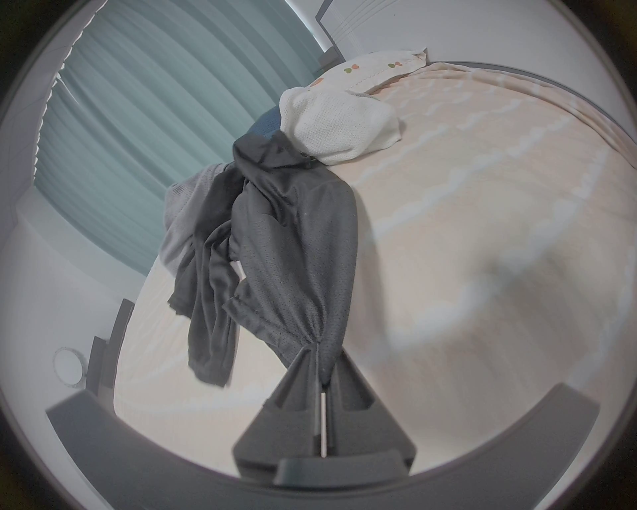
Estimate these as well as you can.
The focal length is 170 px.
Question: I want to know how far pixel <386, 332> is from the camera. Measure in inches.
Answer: Around 3.5 in.

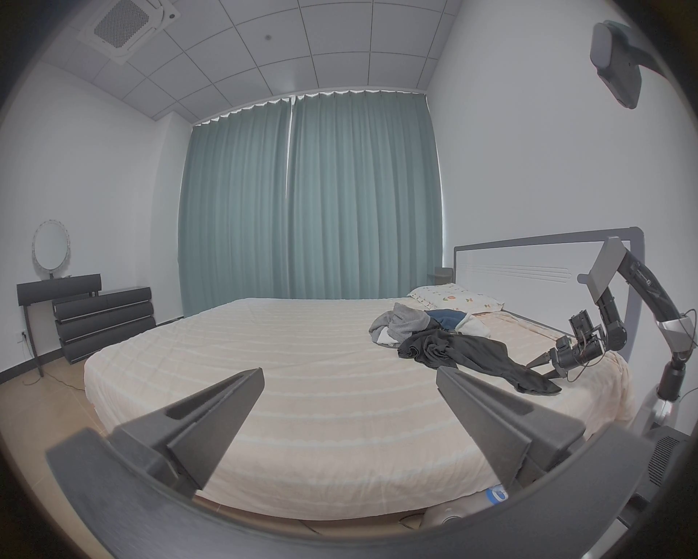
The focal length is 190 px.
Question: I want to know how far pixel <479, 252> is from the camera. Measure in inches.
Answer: Around 47.6 in.

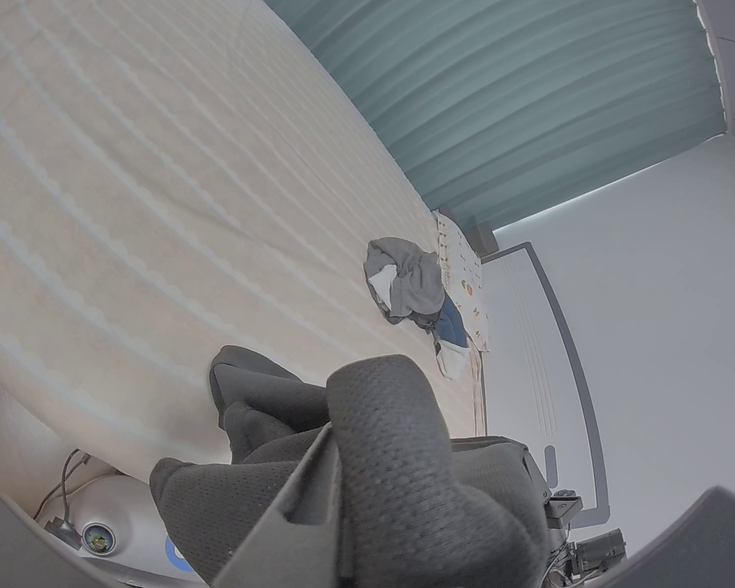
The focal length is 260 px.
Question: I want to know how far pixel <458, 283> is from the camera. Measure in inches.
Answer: Around 41.9 in.

